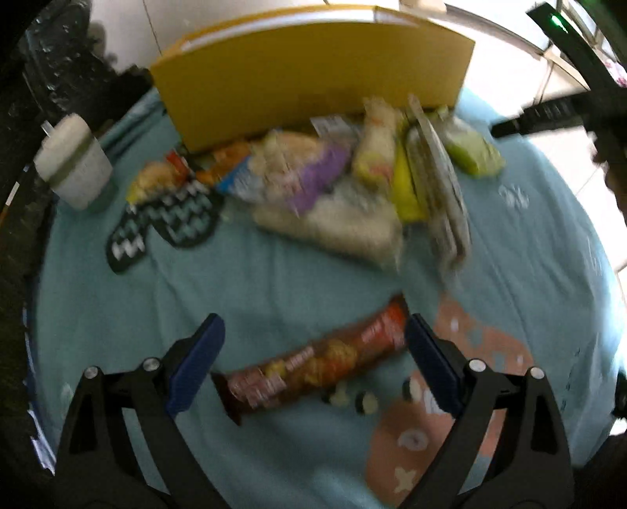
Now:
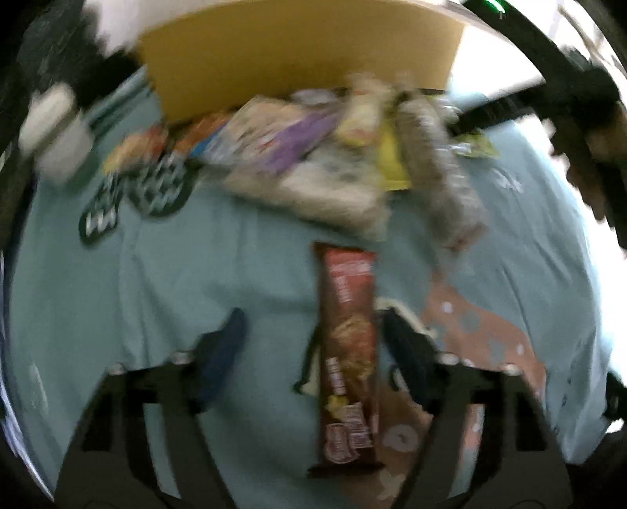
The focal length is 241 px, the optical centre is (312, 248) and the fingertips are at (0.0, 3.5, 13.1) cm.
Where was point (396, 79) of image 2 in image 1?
[407, 103]
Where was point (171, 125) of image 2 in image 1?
[190, 153]
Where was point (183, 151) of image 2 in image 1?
[207, 184]
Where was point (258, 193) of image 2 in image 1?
[283, 227]
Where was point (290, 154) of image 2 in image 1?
[312, 190]
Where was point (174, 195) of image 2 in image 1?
[202, 224]
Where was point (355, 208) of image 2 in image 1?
[374, 242]
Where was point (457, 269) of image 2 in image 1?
[461, 288]
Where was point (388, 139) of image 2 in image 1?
[400, 167]
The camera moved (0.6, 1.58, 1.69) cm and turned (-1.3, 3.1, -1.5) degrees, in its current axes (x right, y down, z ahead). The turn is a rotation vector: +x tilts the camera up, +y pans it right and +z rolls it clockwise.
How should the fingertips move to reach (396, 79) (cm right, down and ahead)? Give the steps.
Match in image 1: (407, 103)
Lens distortion: too large to triangulate
Estimated depth ≈ 20.4 cm
Right of the camera ≈ 9.2 cm
Down from the camera ≈ -18.5 cm
Offset = (right, down, depth) - fingertips = (9.2, -18.5, 20.4) - (0.0, 3.5, 13.1) = (9.2, -22.0, 7.3) cm
Between the fingers? no
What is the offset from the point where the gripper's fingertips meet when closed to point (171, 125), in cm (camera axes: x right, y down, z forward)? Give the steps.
Match in image 1: (190, 153)
Lens distortion: too large to triangulate
Estimated depth ≈ 18.4 cm
Right of the camera ≈ -13.9 cm
Down from the camera ≈ -12.1 cm
Offset = (right, down, depth) - fingertips = (-13.9, -12.1, 18.4) - (0.0, 3.5, 13.1) = (-13.9, -15.6, 5.3) cm
Between the fingers? no
